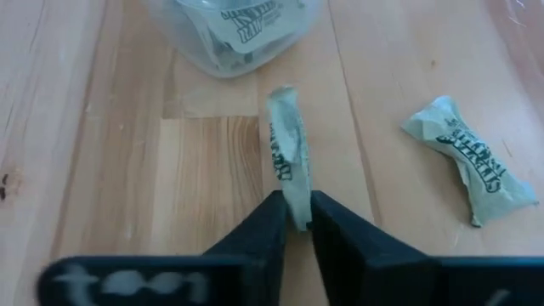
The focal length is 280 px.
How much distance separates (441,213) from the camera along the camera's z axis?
0.107m

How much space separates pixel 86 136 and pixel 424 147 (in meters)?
0.140

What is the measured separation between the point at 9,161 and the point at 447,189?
0.172 meters

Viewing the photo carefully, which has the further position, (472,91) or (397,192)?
(472,91)

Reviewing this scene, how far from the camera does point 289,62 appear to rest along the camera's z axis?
5.09 inches

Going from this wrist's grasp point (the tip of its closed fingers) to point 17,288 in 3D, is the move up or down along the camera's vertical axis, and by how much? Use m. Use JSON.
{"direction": "down", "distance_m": 0.024}

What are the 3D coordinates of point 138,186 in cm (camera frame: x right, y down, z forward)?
(-5.1, 1.2, 10.4)

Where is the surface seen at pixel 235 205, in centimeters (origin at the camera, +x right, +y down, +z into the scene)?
(-1.4, 1.8, 10.3)

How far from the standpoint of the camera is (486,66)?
136 millimetres

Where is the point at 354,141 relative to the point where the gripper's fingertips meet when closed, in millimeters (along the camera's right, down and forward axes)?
(24, -25, 6)

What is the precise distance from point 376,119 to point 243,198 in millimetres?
67

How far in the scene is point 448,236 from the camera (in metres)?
0.104

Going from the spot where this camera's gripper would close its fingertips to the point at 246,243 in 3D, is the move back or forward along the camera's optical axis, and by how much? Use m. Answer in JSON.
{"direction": "back", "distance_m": 0.044}

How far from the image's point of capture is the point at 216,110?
11.7 cm

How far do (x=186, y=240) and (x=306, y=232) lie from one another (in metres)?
0.043

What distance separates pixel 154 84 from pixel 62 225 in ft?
0.213

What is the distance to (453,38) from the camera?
5.60 inches

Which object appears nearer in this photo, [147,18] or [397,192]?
[397,192]

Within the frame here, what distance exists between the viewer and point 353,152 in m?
0.114

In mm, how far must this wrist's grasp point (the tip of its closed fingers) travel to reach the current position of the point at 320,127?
33

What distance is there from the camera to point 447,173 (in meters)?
0.113

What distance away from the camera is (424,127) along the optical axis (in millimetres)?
118

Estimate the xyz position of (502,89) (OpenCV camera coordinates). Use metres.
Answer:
(0.111, -0.032, 0.132)

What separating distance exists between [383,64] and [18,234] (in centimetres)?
16.4
